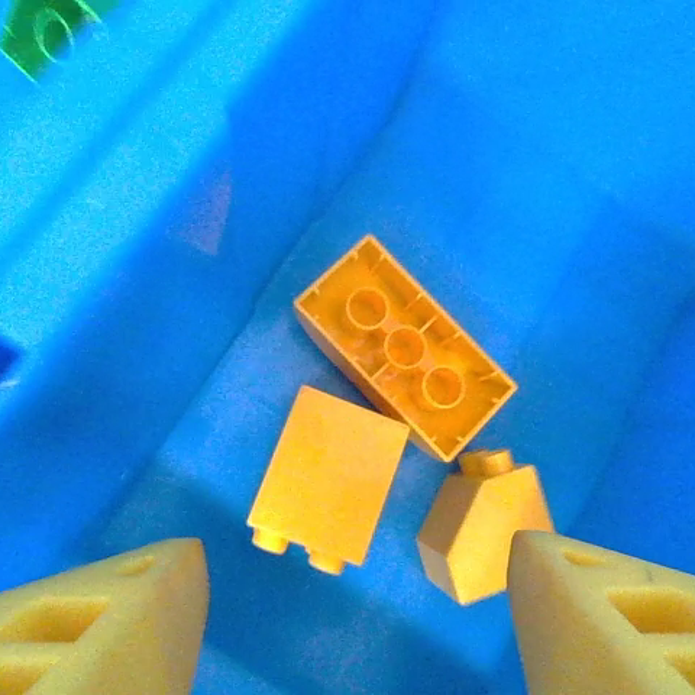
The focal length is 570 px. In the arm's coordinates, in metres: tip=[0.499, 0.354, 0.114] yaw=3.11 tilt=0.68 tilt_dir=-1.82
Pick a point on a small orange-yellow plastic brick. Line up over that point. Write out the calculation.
Small orange-yellow plastic brick: at (326, 484)
Going straight down, the gripper lands at: (324, 531)
Gap right in the picture ≈ 0.001 m
Gap up in the picture ≈ 0.012 m
Picture right, in the arm's axes = (cos(yaw), sin(yaw)) = (cos(3.11), sin(3.11)) = (-1.000, 0.032)
Picture up, in the arm's axes = (-sin(yaw), cos(yaw)) = (-0.032, -1.000)
Move = gap right · picture right + gap up · picture up = 0.001 · (-1.000, 0.032) + 0.012 · (-0.032, -1.000) = (-0.001, -0.012) m
Target = tip + move = (0.499, 0.354) + (-0.001, -0.012) = (0.498, 0.342) m
Length of the move = √((-0.001)² + (-0.012)²) = 0.012 m
Lined up already (within 0.02 m)? 0.012 < 0.02, so yes
